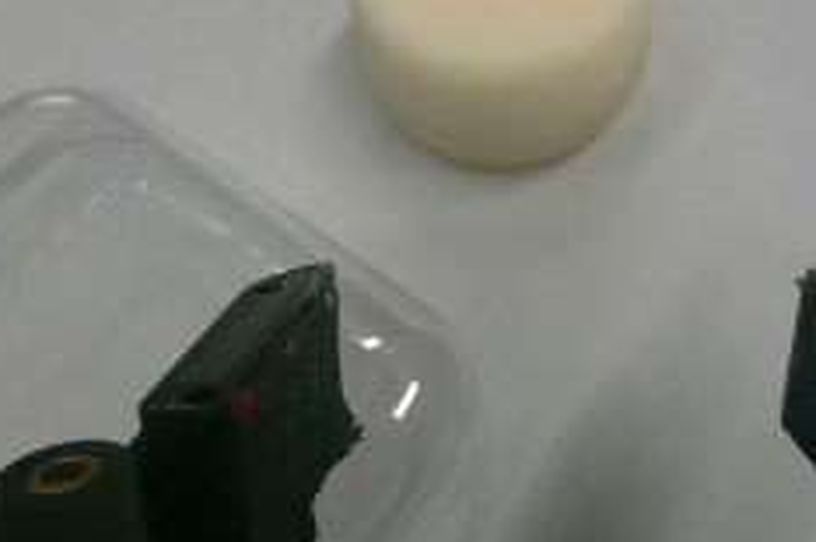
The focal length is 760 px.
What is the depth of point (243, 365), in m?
0.077
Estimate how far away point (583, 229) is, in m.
0.171
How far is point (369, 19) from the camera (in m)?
0.154
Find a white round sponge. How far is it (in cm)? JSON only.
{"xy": [506, 8], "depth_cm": 15.0}
